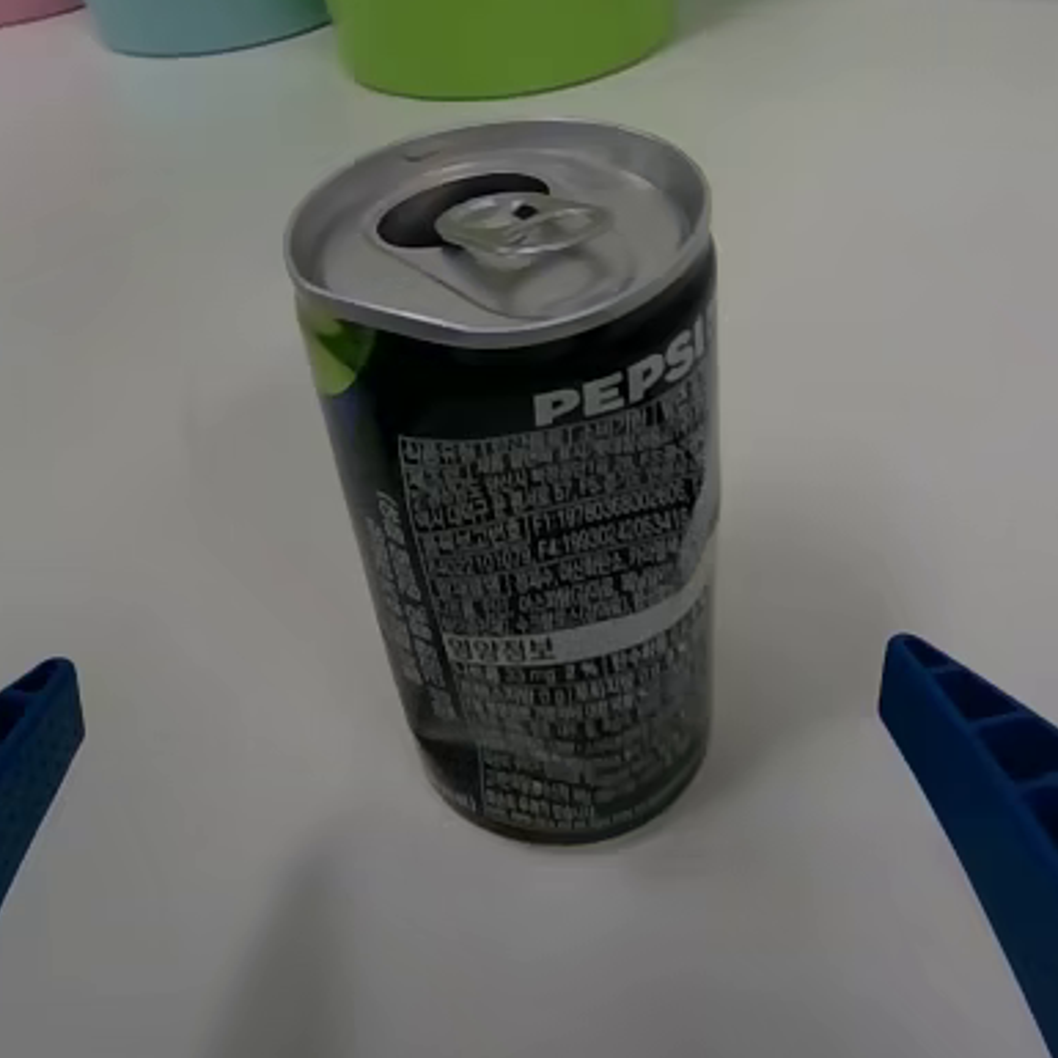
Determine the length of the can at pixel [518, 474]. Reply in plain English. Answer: close to 0.110 m
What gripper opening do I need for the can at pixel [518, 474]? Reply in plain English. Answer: My estimate is 0.048 m.
